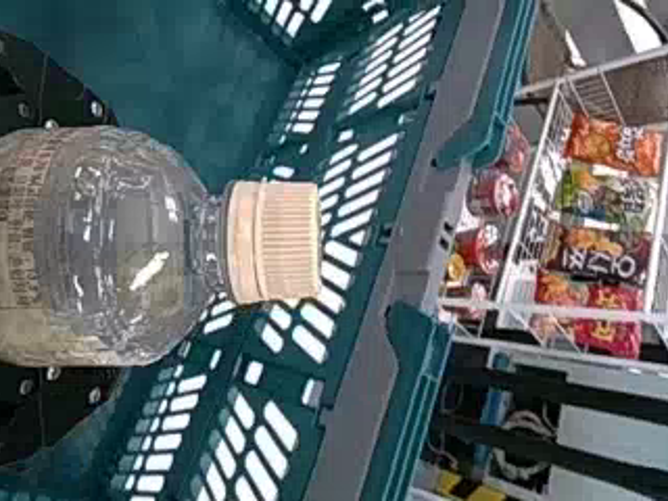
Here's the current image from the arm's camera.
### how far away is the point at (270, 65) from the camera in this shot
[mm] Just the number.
430

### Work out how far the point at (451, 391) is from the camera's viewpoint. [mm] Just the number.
1763

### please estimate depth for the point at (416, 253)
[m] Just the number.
0.216

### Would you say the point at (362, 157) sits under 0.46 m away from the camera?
yes

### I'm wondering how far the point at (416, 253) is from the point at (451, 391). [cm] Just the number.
168.7

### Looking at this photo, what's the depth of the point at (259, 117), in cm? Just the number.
42.0

